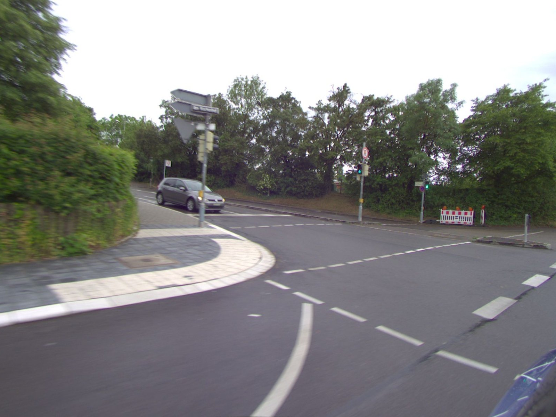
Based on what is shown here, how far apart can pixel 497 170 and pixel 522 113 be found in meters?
6.05

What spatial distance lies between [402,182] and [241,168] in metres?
16.0

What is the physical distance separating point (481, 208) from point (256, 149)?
19.8 metres

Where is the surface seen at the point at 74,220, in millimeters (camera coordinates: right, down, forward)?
(-4138, 226, 6752)

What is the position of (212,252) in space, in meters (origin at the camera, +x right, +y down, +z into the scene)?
(-1.45, 0.93, 7.51)

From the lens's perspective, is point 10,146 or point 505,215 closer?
point 10,146

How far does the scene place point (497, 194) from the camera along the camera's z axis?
1054 inches

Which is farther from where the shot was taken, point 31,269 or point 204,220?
point 204,220

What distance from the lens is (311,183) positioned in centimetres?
3210

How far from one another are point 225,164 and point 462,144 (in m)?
21.1

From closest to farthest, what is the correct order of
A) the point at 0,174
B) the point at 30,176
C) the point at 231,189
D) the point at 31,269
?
the point at 31,269
the point at 0,174
the point at 30,176
the point at 231,189

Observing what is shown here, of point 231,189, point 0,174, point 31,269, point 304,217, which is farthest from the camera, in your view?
point 231,189

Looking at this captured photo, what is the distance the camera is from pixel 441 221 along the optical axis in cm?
2639

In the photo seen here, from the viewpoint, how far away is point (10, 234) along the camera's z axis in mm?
5871

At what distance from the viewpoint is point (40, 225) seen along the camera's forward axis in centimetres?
622

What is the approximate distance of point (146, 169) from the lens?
43.0 m

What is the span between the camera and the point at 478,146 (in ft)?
96.7

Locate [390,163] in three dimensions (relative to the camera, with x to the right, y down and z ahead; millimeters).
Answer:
(8559, -3315, 26978)

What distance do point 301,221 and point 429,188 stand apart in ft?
52.3

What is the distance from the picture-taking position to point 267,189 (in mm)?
34268

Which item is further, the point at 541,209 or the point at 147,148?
the point at 147,148

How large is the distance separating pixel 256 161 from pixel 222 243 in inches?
1055

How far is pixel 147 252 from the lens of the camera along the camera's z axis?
709cm
